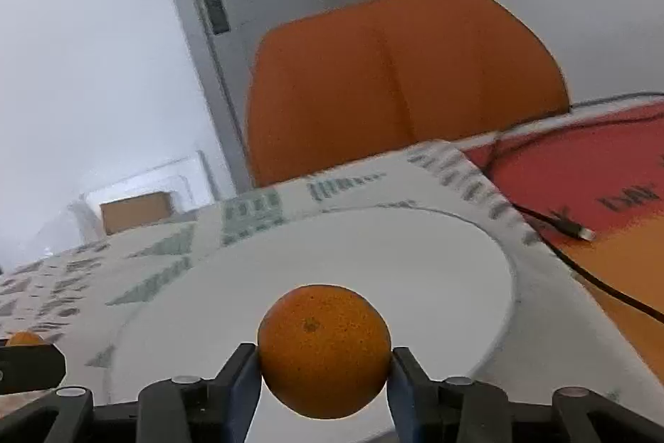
Question: Which image direction, right or left, takes a centred tool away from the white plate at <440, 281>?
Answer: left

Question: If you push the white plate at <440, 281> toward the centre of the photo, on which side of it are you, left or right?
Answer: right

